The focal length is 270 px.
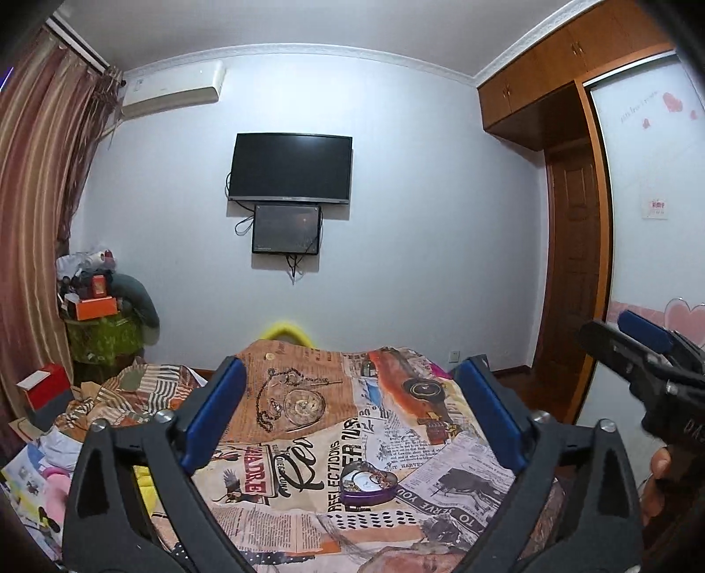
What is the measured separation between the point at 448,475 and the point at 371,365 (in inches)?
25.70

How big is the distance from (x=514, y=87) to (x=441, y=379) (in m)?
1.929

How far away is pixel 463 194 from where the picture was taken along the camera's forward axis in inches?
70.08

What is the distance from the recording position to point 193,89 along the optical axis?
121.7 centimetres

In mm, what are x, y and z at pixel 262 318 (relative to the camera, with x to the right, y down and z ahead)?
(-569, 212, 1626)

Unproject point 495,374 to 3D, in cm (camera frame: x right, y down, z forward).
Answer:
(122.8, 78.2, 202.5)

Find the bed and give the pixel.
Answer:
[309,520]

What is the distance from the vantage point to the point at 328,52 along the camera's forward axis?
1477 mm

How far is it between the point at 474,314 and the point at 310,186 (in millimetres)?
1476

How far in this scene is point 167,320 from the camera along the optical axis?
1.498m

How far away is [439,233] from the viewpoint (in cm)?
177.5

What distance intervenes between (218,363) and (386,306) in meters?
1.197

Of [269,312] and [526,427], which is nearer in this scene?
[526,427]

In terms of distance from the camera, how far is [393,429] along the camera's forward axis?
0.571 m

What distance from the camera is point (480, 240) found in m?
1.842

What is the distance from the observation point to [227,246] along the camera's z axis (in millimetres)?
1538

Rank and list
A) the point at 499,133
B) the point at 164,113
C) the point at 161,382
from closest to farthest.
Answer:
1. the point at 161,382
2. the point at 164,113
3. the point at 499,133

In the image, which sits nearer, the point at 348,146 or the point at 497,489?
the point at 497,489
